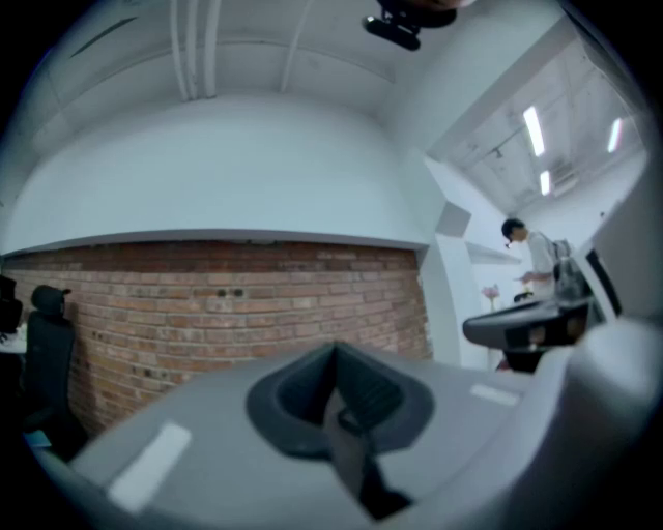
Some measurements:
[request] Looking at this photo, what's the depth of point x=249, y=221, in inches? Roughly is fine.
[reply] 22 in
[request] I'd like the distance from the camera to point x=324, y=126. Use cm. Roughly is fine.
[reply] 95 cm
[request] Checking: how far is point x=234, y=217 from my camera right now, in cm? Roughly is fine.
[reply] 53 cm
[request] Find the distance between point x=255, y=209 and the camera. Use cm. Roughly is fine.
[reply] 57 cm
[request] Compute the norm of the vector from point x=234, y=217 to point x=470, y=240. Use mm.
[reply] 1727 mm
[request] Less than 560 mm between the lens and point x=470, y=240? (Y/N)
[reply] N
